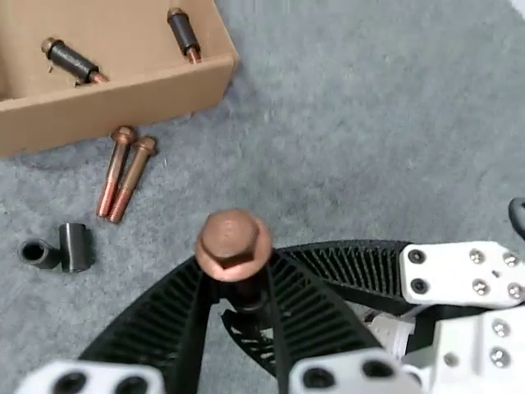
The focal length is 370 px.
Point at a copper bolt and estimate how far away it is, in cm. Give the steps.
Location: (234, 245)
Endpoints: (214, 278), (252, 215)
Size in pixels = √((252 − 214)² + (278 − 215)²) = 74 px
Real size ≈ 2.2 cm
Depth = focal length × real size / size in pixels = 370 × 2.2 / 74 = 11.0 cm
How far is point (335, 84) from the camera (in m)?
0.391
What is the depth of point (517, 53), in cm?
46.8
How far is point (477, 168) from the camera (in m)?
0.389
